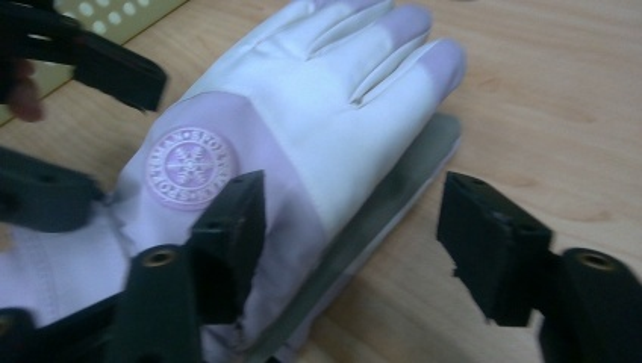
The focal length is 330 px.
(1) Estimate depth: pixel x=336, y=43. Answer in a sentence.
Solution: In camera coordinates, pixel x=336, y=43 has a depth of 135 millimetres.
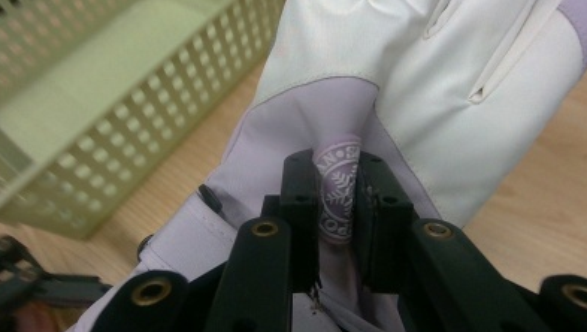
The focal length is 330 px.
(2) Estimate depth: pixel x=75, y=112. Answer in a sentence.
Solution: In camera coordinates, pixel x=75, y=112 has a depth of 315 millimetres.
